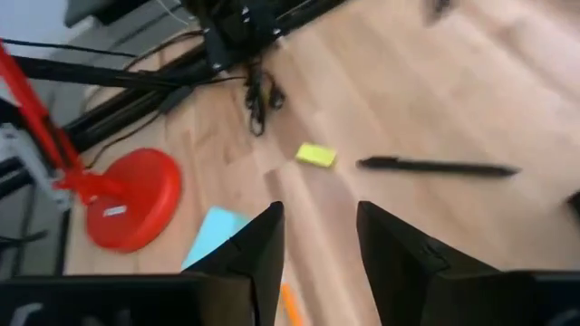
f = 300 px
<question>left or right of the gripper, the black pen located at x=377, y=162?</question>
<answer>right</answer>
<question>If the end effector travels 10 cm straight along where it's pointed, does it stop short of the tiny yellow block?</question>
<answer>yes</answer>
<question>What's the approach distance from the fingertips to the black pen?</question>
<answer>roughly 19.5 cm</answer>
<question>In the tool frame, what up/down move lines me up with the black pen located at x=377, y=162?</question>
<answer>5.3 cm down</answer>
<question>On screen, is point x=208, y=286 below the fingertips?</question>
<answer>yes</answer>
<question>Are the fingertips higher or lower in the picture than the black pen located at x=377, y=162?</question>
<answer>lower</answer>
